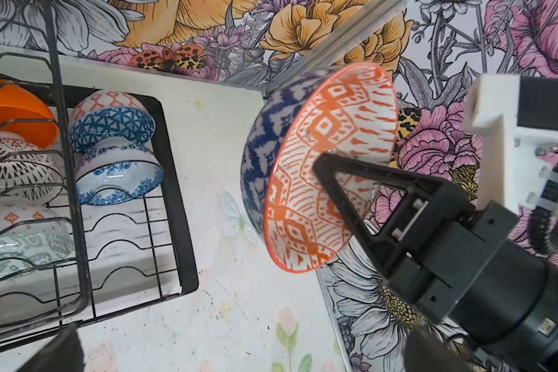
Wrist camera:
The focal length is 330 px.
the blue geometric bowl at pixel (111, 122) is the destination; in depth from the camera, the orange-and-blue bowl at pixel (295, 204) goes farther
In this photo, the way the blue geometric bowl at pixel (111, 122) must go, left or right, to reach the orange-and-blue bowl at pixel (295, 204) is right.
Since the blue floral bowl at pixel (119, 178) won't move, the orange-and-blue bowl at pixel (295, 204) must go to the left in the image to meet it.
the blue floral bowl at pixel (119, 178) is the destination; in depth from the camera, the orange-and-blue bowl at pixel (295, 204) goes farther
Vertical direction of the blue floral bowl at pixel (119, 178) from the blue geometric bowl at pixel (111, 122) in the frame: down
